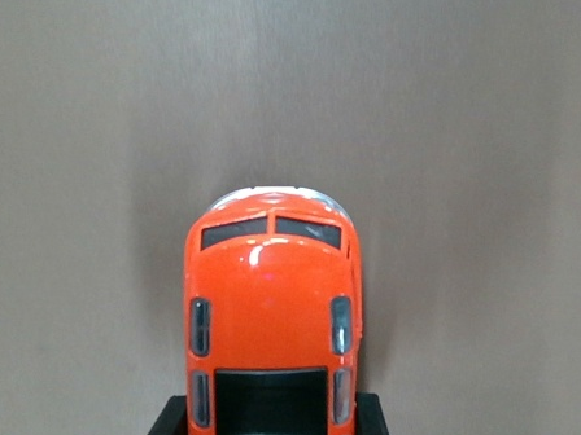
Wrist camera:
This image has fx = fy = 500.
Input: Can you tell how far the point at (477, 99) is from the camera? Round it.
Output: 0.17 m
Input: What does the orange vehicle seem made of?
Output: Shiny plastic or painted metal
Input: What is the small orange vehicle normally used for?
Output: Playing with, as a toy
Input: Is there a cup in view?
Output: No, there's no cup
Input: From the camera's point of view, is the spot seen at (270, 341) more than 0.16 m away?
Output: nope
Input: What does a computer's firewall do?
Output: It monitors network traffic and blocks connections that aren't allowed.
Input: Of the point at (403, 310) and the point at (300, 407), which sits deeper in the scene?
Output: the point at (403, 310)
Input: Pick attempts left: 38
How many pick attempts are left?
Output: There are 38 pick attempts left.
